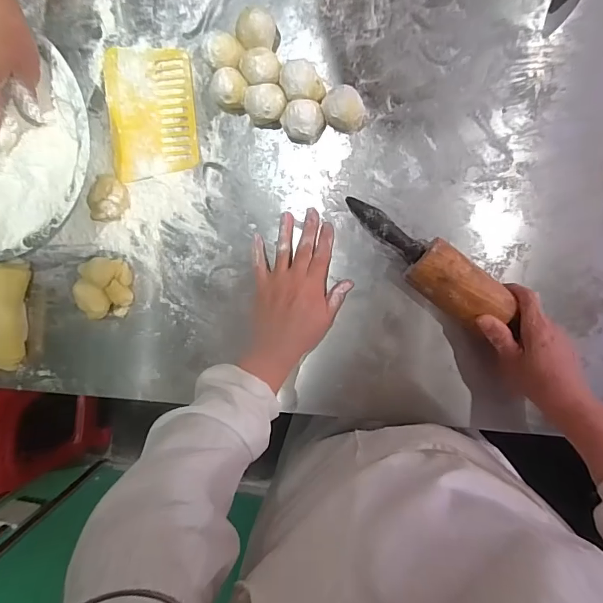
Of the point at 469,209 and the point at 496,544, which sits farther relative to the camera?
the point at 469,209

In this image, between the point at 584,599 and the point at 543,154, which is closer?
the point at 584,599

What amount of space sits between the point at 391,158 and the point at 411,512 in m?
0.391

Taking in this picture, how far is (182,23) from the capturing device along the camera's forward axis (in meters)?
0.516

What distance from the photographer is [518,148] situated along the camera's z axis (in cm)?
50.2

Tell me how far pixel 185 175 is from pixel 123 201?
0.283 ft

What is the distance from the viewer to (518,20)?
481 millimetres

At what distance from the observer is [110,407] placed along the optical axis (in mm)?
1397

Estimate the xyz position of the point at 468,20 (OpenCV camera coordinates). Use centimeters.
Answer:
(20.0, -33.7, 48.7)

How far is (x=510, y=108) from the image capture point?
494 mm

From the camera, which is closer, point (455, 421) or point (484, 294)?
point (484, 294)

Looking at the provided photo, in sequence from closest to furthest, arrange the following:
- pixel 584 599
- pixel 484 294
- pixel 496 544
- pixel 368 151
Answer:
pixel 584 599 → pixel 496 544 → pixel 484 294 → pixel 368 151

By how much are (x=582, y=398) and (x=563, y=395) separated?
0.017m

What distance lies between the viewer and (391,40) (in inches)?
19.51

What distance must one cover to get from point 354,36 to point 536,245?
13.47 inches

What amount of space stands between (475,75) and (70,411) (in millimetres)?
1355

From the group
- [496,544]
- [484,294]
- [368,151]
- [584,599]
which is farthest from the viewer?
[368,151]

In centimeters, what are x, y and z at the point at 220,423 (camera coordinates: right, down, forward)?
(-7.5, 11.1, 39.4)

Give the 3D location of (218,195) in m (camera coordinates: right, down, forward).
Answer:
(-0.108, -0.139, 0.544)

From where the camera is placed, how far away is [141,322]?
582 millimetres

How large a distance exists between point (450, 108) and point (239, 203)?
0.940ft

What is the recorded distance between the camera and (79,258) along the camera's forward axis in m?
0.571

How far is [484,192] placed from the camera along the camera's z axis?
511 mm
